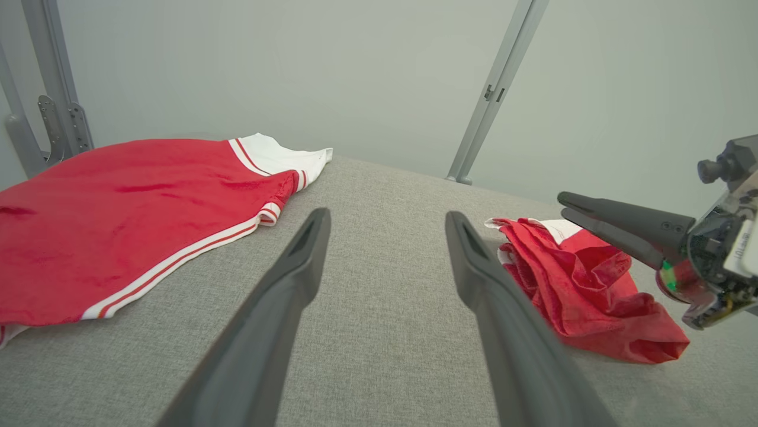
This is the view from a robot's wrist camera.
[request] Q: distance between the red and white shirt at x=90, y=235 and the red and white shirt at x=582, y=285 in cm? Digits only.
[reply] 39.2
